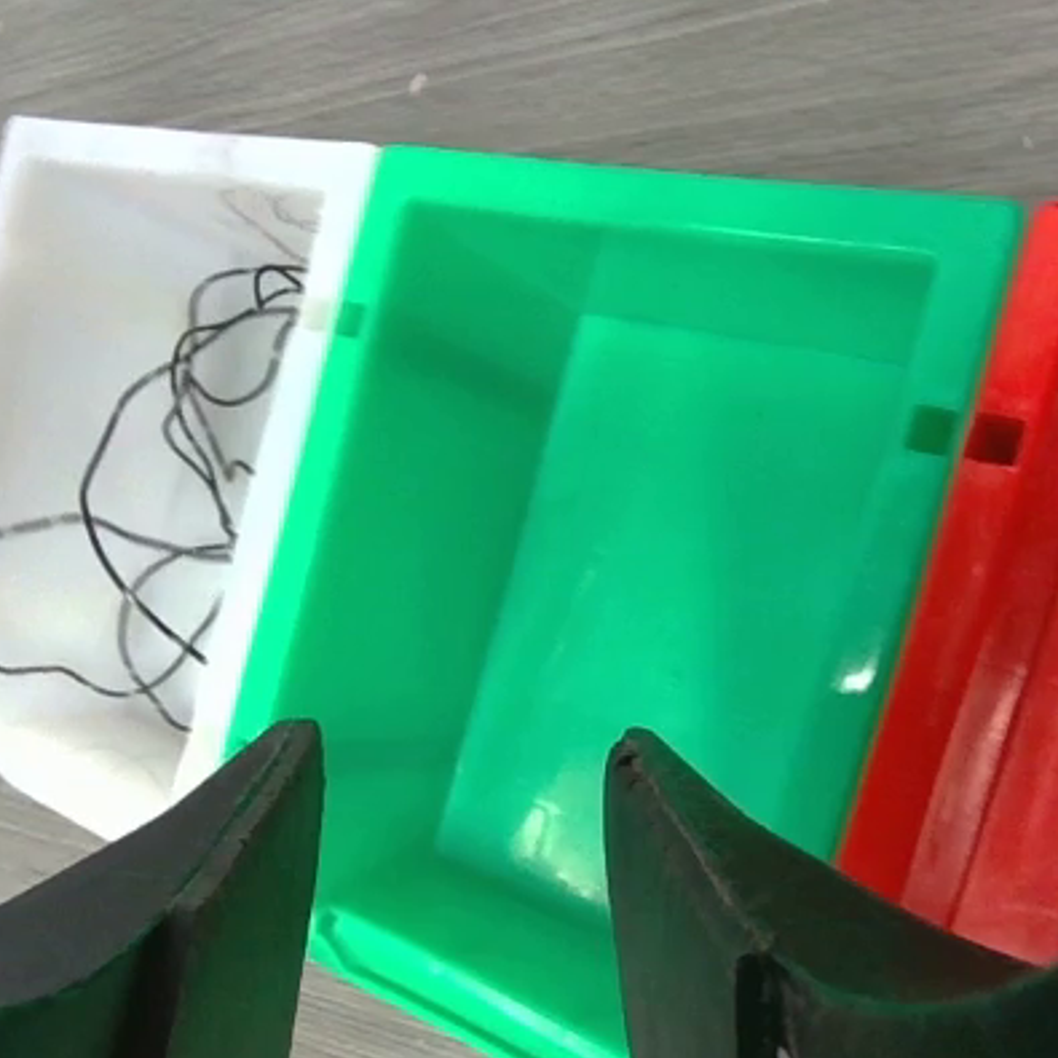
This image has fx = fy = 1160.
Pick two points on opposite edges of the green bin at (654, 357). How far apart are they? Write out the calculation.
True size ≈ 18.0 cm
Opposite edges: (462, 1034), (704, 179)
Apparent size = √((704 − 462)² + (1034 − 179)²) = 889 px
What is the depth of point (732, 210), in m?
0.188
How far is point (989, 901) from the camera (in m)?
0.231
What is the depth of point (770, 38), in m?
0.269
